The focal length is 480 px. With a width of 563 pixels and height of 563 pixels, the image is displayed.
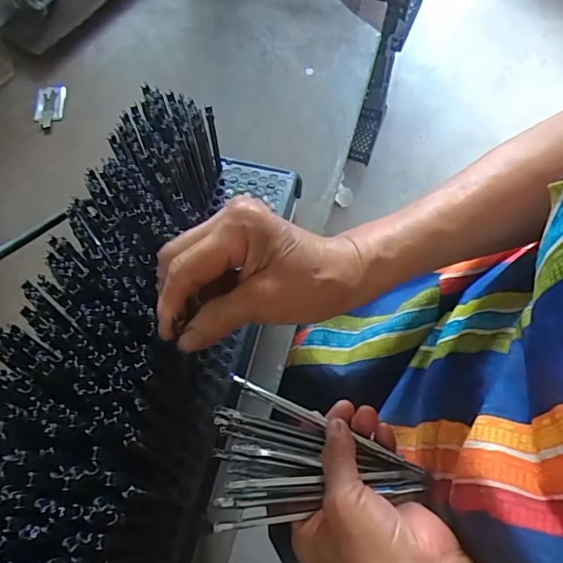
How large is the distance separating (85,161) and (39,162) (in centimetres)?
5.0

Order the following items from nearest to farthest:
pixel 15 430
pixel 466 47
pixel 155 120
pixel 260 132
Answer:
pixel 15 430 < pixel 155 120 < pixel 260 132 < pixel 466 47

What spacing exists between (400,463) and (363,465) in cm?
2.4

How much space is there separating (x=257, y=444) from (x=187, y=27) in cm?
55.3

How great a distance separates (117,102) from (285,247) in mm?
439

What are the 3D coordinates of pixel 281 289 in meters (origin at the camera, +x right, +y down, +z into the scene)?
(0.000, 0.004, 0.256)

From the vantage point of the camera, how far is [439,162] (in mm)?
1282

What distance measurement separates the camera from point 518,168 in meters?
0.30

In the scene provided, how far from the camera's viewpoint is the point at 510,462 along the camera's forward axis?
0.811 ft

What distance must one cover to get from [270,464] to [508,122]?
4.452 feet

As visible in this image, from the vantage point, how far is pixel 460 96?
139.3 centimetres

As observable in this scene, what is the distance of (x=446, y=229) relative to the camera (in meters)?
0.29

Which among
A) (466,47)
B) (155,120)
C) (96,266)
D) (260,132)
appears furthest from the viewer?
(466,47)

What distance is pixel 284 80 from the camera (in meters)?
0.61

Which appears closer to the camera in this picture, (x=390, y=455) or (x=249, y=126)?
(x=390, y=455)

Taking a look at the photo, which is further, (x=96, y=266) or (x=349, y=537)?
(x=96, y=266)

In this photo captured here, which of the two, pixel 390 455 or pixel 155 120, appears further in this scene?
pixel 155 120

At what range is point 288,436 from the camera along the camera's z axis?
328 mm

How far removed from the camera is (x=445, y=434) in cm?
31.0

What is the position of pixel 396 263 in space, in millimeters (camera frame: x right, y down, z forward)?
(67, -10, 284)

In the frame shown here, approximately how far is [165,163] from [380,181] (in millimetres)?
961

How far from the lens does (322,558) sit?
0.29 meters

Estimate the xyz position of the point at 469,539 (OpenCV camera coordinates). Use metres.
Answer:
(0.107, 0.147, 0.277)
